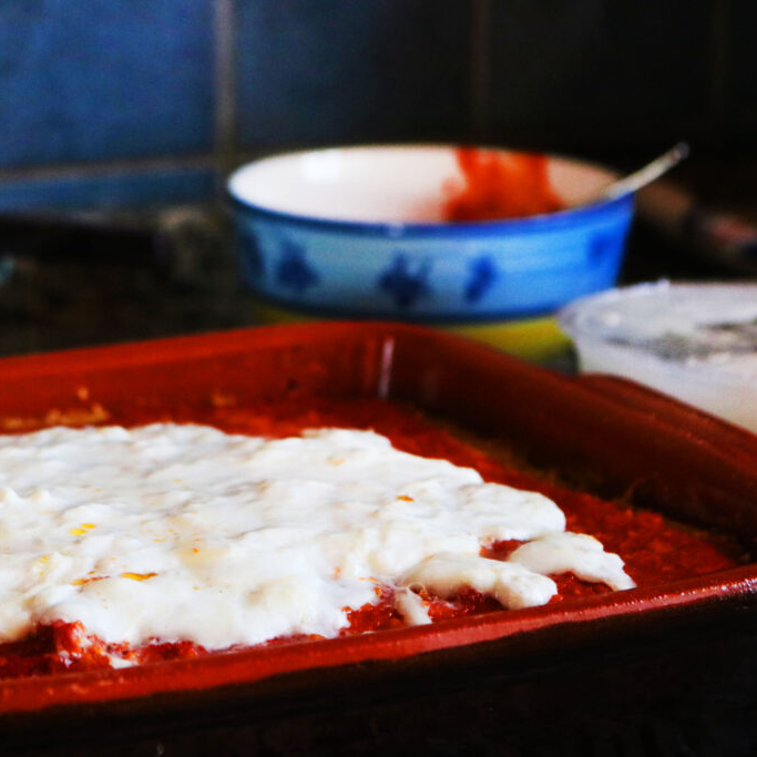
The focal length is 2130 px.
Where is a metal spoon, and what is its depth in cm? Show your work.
Position in the image: (646, 173)
Endpoints: (603, 198), (686, 147)
Size in pixels = √((686 - 603)² + (198 - 147)²) = 97 px
Real size ≈ 4.0 cm
Depth = focal length · real size / size in pixels = 2130 · 4.0 / 97 = 87.8 cm
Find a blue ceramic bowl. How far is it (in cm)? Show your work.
Position in the image: (409, 244)
Endpoints: (235, 224), (620, 254)
Size in pixels = √((620 - 235)² + (254 - 224)²) = 386 px
Real size ≈ 14.5 cm
Depth = focal length · real size / size in pixels = 2130 · 14.5 / 386 = 80.0 cm
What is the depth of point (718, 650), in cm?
56.4
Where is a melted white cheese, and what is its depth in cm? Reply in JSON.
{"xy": [175, 532], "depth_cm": 60.1}
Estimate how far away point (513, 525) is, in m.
0.614
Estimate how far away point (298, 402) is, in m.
0.727
